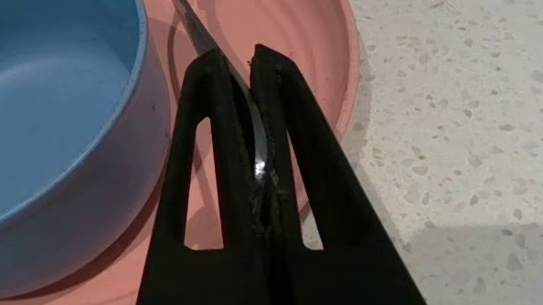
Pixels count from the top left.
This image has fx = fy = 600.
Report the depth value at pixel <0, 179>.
20.6 centimetres
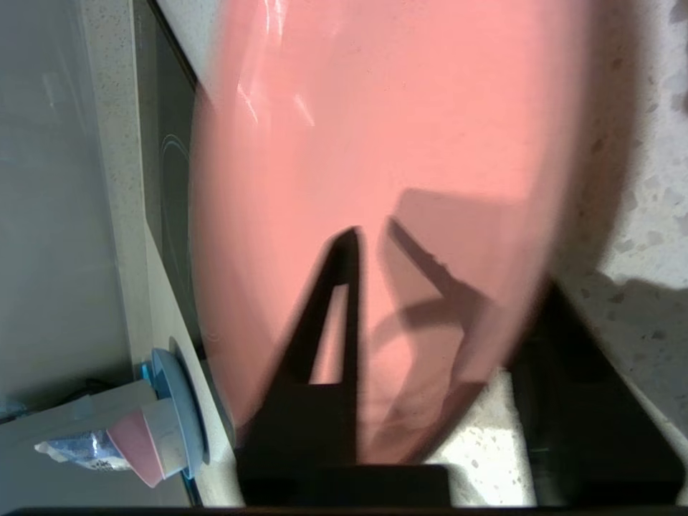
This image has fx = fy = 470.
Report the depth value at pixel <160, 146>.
51.9 centimetres
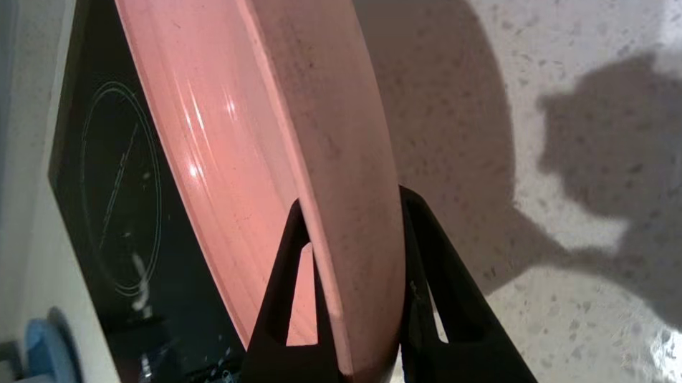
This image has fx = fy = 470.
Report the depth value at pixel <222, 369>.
32.6 centimetres
